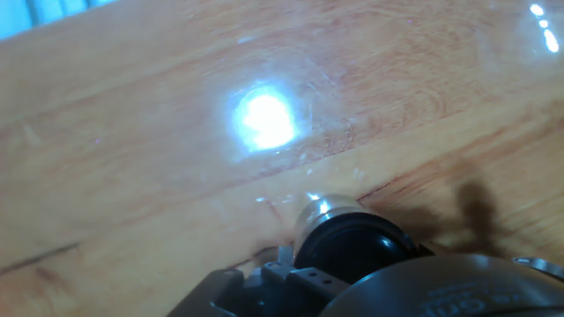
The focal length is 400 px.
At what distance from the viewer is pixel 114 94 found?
30.9 centimetres

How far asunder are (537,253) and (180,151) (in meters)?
0.284

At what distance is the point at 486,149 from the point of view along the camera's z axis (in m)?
0.305

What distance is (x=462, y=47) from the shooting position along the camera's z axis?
305 millimetres

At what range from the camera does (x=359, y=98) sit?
1.004ft

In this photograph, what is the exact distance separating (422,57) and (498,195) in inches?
4.73

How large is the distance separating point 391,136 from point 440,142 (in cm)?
3.7

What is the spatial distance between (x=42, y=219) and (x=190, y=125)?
0.136 meters

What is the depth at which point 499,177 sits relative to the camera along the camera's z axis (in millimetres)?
305

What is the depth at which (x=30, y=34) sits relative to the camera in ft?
1.018

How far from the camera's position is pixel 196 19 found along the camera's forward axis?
1.012ft

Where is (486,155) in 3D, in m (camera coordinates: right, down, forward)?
(0.152, -0.004, 0.305)

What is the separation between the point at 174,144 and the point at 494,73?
25.1 cm

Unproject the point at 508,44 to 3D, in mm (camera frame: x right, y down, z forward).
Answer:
(168, -88, 305)

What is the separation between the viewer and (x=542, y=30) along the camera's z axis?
0.998 ft

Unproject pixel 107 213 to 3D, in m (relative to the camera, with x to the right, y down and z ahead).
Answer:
(-0.140, 0.041, 0.309)

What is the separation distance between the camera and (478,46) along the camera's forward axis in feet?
1.000

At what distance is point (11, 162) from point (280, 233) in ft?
0.708
